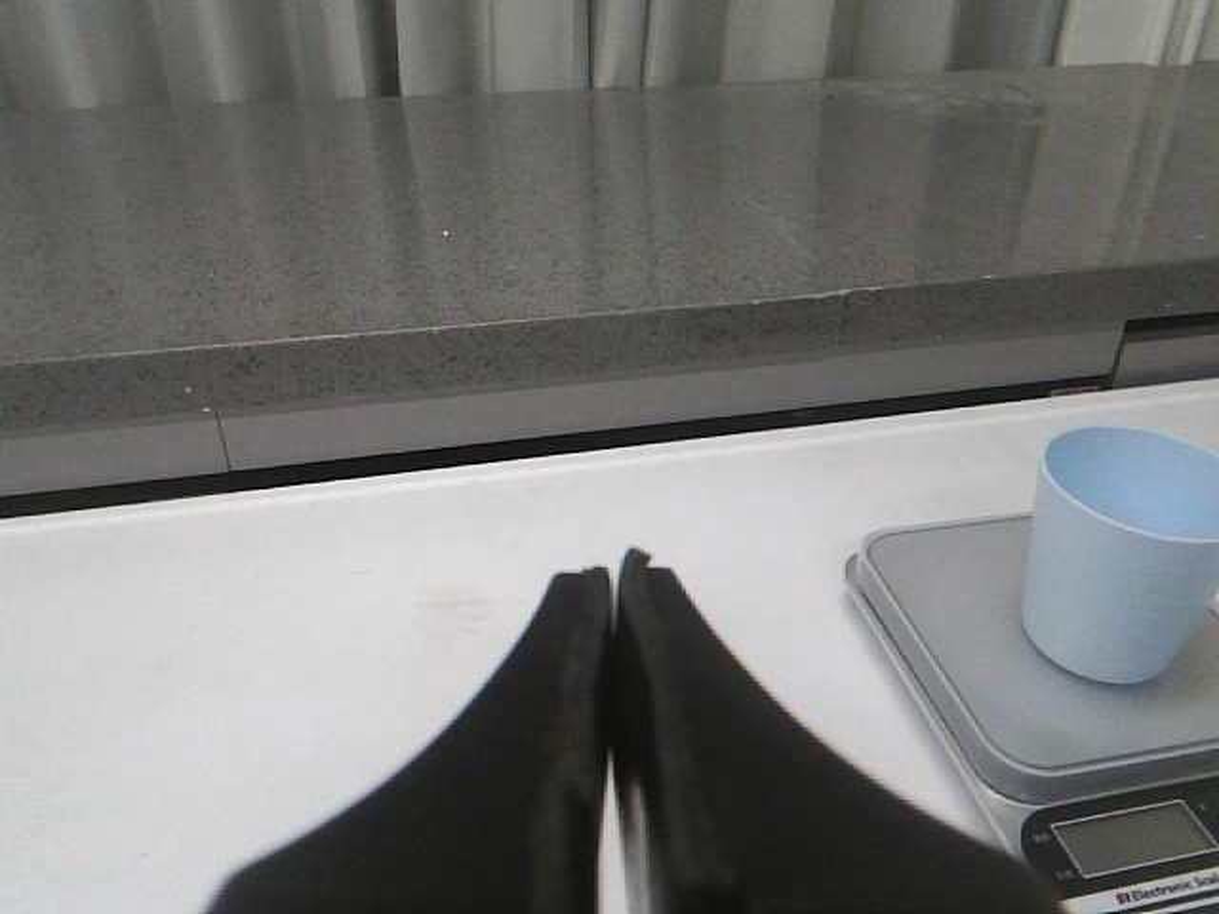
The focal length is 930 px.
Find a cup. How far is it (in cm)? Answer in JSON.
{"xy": [1124, 541], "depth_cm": 33.0}
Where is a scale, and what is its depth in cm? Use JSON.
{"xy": [1090, 775], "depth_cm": 34.7}
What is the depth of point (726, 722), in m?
0.080
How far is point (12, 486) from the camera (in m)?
0.532
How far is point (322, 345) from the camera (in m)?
0.516
